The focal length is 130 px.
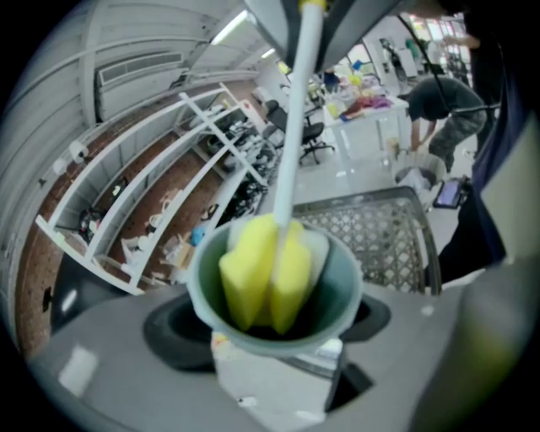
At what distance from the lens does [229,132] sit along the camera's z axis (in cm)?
157.0

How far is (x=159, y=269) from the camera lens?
118.6 centimetres

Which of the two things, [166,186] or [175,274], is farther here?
[166,186]

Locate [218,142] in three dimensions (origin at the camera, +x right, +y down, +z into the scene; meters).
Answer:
(-0.785, -1.093, 1.638)

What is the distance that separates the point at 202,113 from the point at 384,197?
199.2 cm

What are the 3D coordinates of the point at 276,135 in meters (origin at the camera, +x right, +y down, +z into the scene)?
(0.106, -1.746, 2.470)

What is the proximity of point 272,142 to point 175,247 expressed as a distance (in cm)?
229.8

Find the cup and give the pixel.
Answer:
(337, 294)

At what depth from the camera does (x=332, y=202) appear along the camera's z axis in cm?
49.7

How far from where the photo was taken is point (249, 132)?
7.011 feet

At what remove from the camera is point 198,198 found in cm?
176.4

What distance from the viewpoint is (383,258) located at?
0.946 ft

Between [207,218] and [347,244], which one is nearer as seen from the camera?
[347,244]

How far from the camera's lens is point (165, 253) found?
1.053m

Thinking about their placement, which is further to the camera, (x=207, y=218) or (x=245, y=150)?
(x=245, y=150)

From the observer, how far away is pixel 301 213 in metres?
0.580

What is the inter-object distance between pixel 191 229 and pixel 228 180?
941 mm

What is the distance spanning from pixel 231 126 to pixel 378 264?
7.865ft
